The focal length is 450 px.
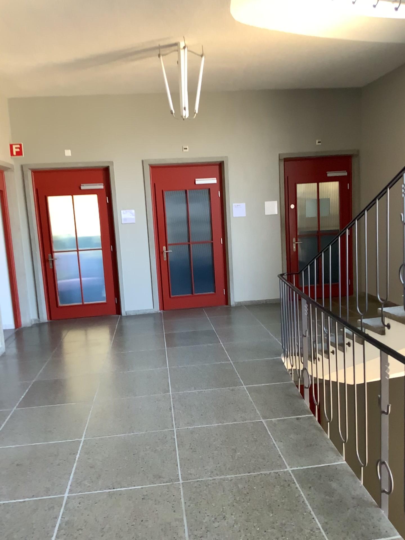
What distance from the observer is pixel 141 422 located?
139 inches

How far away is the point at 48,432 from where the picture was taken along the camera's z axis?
342 centimetres

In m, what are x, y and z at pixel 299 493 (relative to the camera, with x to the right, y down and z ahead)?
(0.56, 1.31, 2.56)

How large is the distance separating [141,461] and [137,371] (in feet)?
5.64

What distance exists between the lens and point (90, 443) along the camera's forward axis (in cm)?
323

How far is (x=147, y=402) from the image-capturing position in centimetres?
386

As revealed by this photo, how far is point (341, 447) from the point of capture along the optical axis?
9.37 feet

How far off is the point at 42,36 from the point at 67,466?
3904mm

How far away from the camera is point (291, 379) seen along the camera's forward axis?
13.7 feet

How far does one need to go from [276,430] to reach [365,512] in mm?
973

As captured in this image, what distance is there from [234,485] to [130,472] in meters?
0.67

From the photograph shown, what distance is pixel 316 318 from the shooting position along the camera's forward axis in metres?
3.71

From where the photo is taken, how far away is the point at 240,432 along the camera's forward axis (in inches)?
129

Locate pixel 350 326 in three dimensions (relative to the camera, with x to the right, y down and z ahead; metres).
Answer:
(1.01, 0.43, 3.06)

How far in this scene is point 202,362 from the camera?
4828 mm

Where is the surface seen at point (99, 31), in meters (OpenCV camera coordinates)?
(-1.00, -2.27, 4.38)
